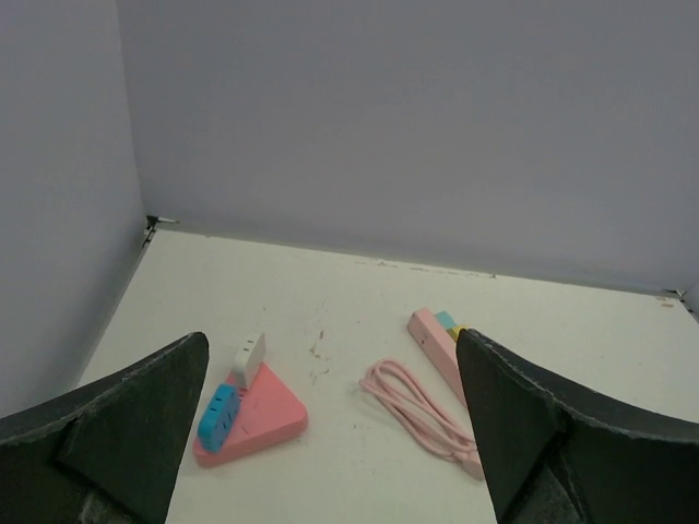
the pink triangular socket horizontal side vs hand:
Left.
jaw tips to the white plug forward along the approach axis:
0.173 m.
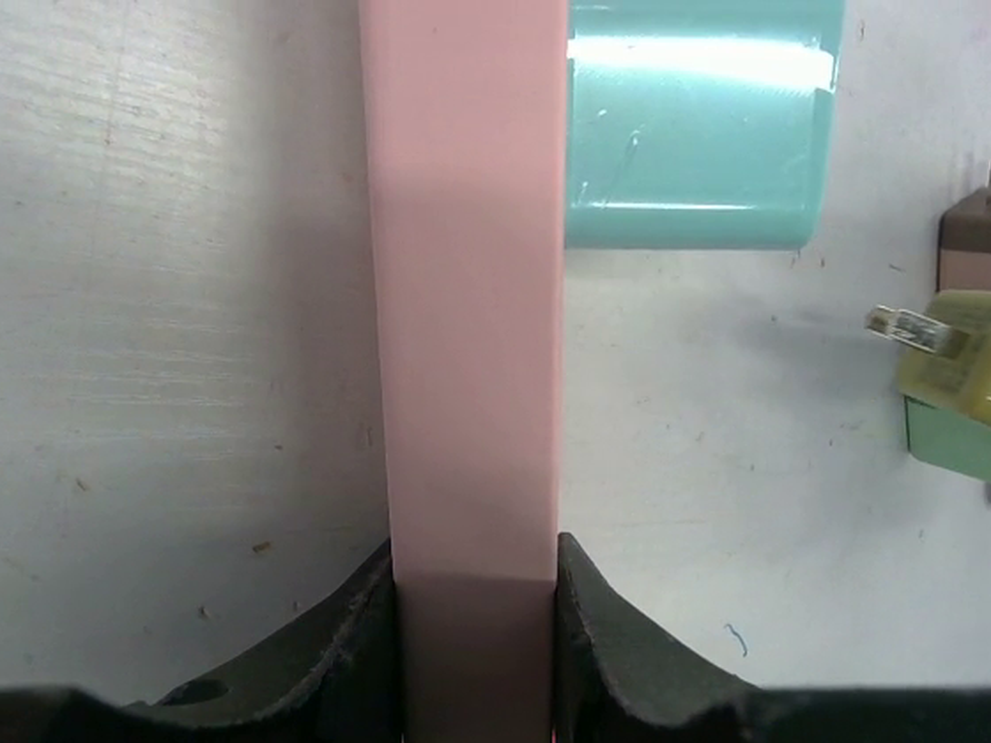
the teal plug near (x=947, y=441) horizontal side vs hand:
Right.
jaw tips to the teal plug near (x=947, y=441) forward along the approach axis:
0.090 m.
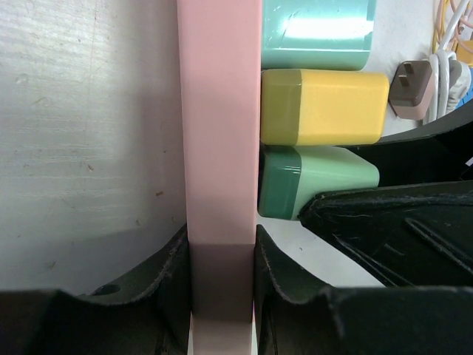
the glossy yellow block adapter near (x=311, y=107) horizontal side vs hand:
Right.
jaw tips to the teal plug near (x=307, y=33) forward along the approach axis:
0.023 m.
